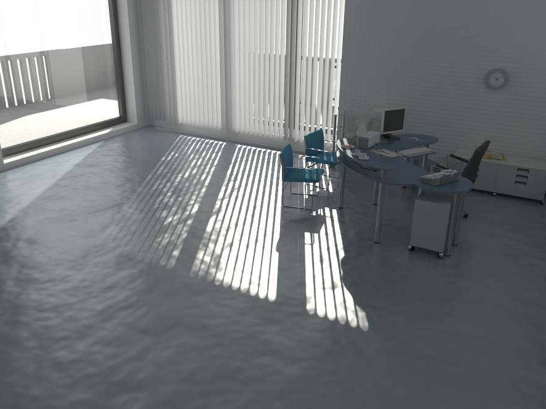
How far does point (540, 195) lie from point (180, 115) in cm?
641

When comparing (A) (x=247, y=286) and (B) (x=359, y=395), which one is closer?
(B) (x=359, y=395)

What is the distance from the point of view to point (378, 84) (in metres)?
8.31

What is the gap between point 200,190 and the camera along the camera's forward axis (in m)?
7.62

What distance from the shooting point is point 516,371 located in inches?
163

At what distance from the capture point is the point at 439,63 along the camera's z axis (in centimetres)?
779

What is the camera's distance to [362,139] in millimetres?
6904

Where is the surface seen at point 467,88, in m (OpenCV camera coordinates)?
(2.72, -1.62, 7.72)

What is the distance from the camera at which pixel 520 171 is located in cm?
731

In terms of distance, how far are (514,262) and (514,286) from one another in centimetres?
53

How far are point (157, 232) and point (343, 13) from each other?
4547mm

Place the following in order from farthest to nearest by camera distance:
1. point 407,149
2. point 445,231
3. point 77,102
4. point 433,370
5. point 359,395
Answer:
point 77,102, point 407,149, point 445,231, point 433,370, point 359,395

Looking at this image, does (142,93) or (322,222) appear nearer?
(322,222)

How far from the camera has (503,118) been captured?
300 inches

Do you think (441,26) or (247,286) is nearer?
(247,286)

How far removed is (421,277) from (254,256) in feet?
5.65

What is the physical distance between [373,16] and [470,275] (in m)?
4.32

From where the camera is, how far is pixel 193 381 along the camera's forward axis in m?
3.97

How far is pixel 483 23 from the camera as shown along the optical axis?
735 centimetres

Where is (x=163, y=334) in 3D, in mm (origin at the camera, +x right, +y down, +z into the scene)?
(-908, 1081, 4494)

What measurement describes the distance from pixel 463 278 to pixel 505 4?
154 inches

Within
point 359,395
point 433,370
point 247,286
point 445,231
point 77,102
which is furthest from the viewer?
point 77,102

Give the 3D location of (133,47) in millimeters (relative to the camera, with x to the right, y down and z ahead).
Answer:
(-2622, -2968, 10271)
